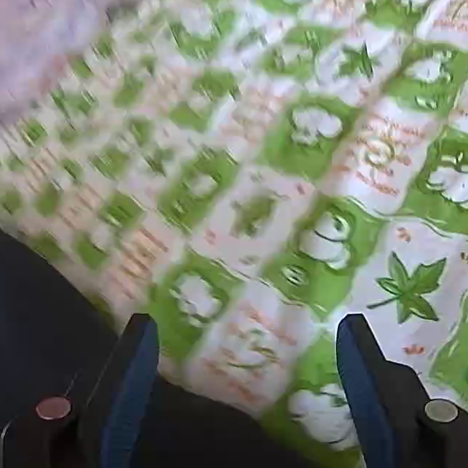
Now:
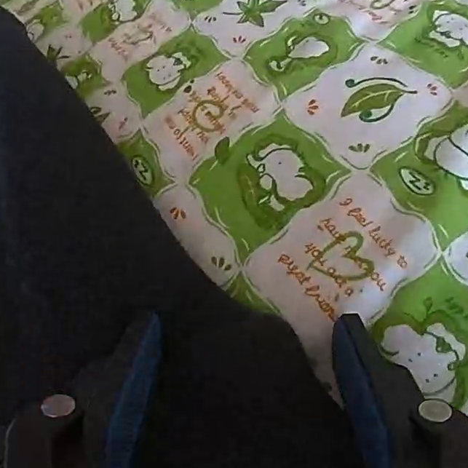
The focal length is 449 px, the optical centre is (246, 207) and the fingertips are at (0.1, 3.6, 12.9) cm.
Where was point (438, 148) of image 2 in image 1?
[308, 241]
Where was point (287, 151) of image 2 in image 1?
[197, 279]
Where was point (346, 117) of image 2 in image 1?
[236, 237]
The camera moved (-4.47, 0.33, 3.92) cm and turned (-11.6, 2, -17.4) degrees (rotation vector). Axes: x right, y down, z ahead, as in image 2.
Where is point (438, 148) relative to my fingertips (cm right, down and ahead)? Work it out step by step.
Match in image 1: (308, 241)
Lens distortion: too large to triangulate
Depth ≈ 13.8 cm
Right of the camera ≈ 6.4 cm
Down from the camera ≈ -2.0 cm
Offset = (right, down, depth) - fingertips = (6.4, -2.0, 13.8) - (0.1, 3.6, 12.9) = (6.3, -5.6, 0.9) cm
Between the fingers? no
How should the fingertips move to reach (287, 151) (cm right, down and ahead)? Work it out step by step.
Match in image 1: (197, 279)
Lens distortion: small
With the camera's turn undone = (197, 279) rotated by (11.6, -2, 17.4) degrees = (176, 169)
Parallax in x = 176 - 287 = -111 px
Pixels from centre = 176 - 246 = -70 px
Depth = (focal length × move right - pixels from centre × move ahead) / parallax = (449 × (-4.47) - (-70) × 3.92) / (-111) = (-2007.03 - (-274.4)) / (-111) = -1732.63 / (-111) = 15.6 cm
Right of the camera = (x - centre x) × depth / focal length = (287 - 246) × 15.6 / 449 = 1.4 cm
Down from the camera = (y - centre y) × depth / focal length = (151 - 207) × 15.6 / 449 = -1.9 cm
Offset = (right, down, depth) - fingertips = (1.4, -1.9, 15.6) - (0.1, 3.6, 12.9) = (1.3, -5.5, 2.7) cm
Between the fingers? no
